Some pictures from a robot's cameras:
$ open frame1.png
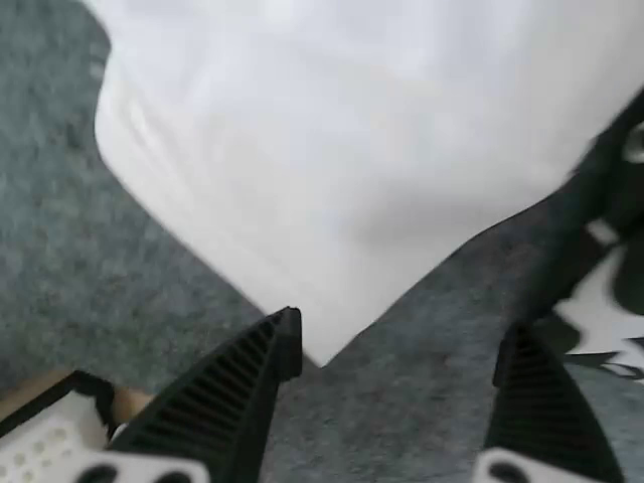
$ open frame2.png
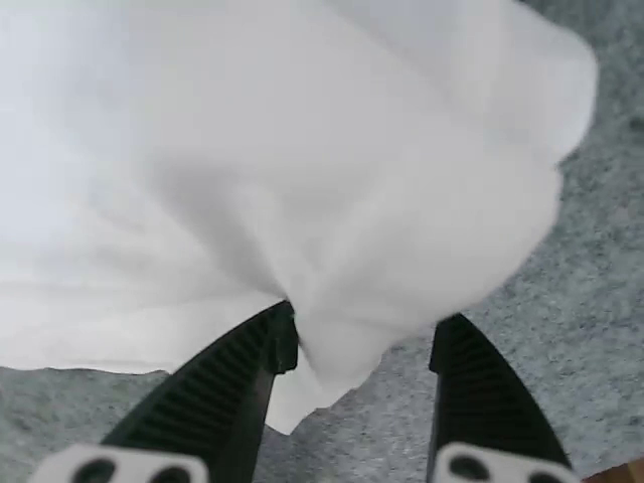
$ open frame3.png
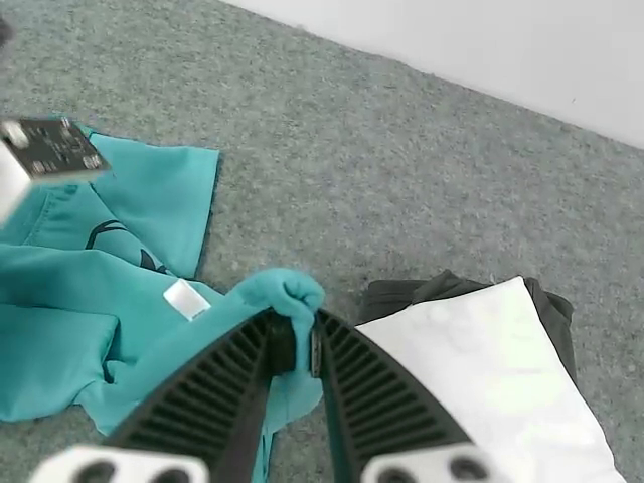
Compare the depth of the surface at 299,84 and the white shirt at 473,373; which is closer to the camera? white shirt at 473,373
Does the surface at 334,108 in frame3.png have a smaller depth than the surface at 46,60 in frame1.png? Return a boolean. false
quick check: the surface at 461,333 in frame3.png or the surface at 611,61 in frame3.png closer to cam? surface at 461,333 in frame3.png
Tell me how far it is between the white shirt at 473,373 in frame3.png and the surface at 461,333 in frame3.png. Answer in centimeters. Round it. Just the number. 3
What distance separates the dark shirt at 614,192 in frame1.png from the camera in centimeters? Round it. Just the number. 14
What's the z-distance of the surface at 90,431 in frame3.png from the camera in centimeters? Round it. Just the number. 27
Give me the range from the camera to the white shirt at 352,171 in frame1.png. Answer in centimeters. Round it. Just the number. 15
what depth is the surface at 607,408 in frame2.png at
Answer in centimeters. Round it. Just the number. 19
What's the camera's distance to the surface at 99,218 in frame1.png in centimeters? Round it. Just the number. 15
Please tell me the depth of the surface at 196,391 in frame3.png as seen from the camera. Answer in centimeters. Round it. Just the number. 9
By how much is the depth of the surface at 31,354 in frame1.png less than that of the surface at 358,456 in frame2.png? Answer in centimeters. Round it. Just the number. 6
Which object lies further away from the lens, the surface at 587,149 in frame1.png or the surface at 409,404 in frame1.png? surface at 409,404 in frame1.png
